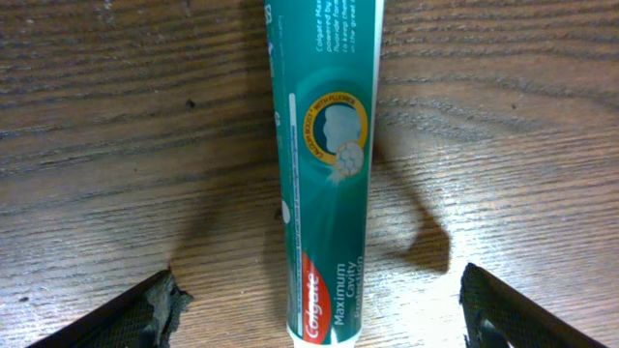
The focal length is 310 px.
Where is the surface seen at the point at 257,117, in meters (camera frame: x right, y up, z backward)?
(-0.013, 0.015, -0.084)

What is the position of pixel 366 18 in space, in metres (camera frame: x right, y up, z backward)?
(0.012, 0.032, -0.064)

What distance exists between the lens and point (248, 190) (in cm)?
9.0

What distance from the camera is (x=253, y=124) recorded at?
8.5 centimetres

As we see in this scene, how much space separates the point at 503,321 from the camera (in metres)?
0.073

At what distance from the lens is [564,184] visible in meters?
0.099

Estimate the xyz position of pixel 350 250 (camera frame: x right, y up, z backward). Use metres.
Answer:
(0.011, -0.019, -0.076)

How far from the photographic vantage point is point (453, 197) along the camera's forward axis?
0.097m

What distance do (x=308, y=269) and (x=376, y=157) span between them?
0.122 ft

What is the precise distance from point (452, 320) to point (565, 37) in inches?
3.78

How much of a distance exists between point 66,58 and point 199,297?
0.249 feet

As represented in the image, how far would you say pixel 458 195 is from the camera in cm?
9.7

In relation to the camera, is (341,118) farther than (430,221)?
No

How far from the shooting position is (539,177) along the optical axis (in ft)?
0.319

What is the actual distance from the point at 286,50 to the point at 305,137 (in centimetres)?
1.8

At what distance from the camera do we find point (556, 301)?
11.3 centimetres

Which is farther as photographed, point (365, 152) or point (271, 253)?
point (271, 253)

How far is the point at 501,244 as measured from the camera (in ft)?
0.339

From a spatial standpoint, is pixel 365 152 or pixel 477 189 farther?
pixel 477 189

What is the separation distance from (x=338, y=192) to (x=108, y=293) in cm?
8.0

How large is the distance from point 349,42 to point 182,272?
81 mm
